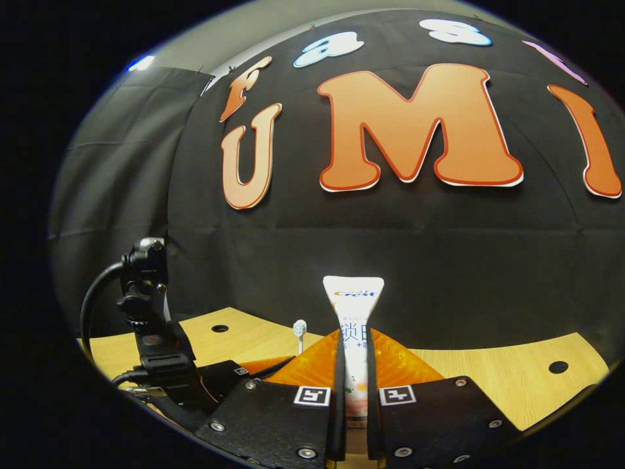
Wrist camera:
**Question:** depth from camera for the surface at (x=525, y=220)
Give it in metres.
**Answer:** 0.185 metres

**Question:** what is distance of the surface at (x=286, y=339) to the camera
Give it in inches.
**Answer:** 17.7 inches

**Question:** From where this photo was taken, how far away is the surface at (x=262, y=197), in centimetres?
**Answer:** 48.6 centimetres

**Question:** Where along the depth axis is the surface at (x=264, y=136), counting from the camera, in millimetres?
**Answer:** 470 millimetres

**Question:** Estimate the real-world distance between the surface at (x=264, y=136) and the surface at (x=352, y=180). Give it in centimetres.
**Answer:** 29.2 centimetres

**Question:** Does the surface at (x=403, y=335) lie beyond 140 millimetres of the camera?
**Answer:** Yes

